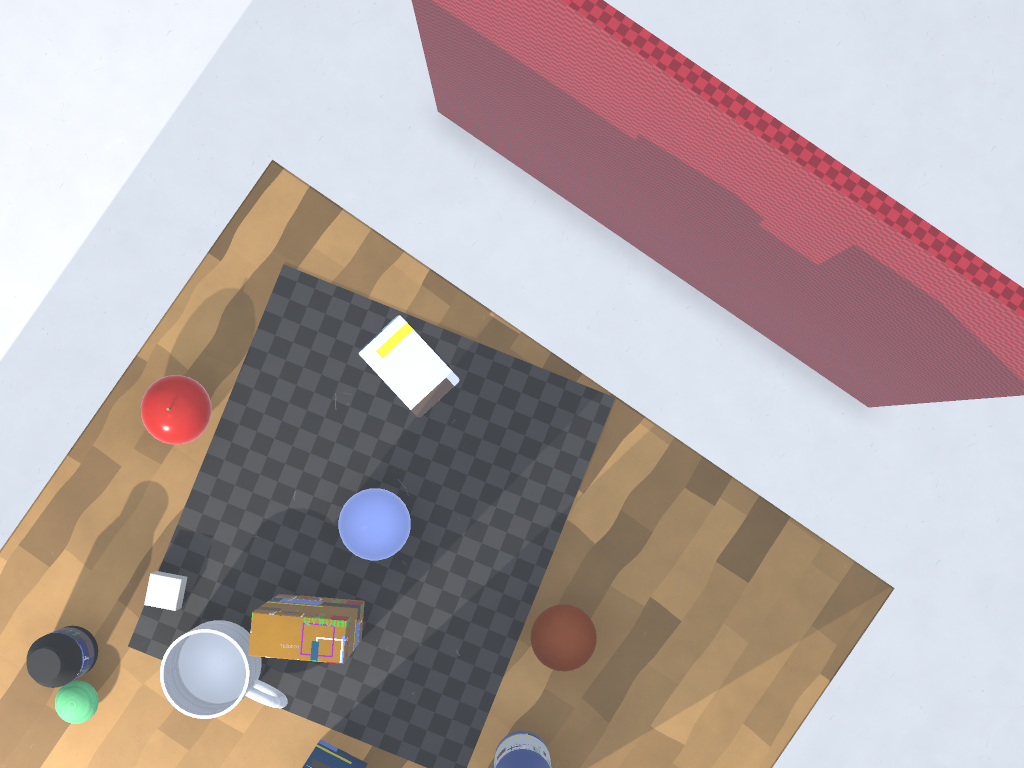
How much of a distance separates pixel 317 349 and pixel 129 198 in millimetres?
933

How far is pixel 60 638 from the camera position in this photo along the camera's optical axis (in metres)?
1.61

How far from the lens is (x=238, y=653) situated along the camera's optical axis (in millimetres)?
1680

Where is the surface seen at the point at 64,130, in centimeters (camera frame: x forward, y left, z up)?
(252.7, 63.4, 35.9)

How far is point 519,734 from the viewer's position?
1662 millimetres

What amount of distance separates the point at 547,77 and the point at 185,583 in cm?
61.5

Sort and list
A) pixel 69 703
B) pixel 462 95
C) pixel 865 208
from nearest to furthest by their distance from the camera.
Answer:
pixel 865 208 < pixel 69 703 < pixel 462 95

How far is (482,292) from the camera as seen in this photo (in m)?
2.52

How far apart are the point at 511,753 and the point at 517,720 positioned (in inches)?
4.33

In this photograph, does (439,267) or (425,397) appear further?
(439,267)

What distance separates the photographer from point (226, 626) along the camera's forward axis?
1650 millimetres

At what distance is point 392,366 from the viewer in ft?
5.55

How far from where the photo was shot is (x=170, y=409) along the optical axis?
162.8 cm

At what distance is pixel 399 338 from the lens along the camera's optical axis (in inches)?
66.61

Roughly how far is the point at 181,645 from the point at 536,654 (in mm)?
332

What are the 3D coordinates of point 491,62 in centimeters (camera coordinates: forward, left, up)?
(191.6, 2.2, 34.5)

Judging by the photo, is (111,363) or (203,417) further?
(111,363)

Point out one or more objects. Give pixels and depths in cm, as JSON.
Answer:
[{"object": "mug", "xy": [214, 672], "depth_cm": 168.0}, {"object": "bottle", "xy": [62, 656], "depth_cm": 159.5}]
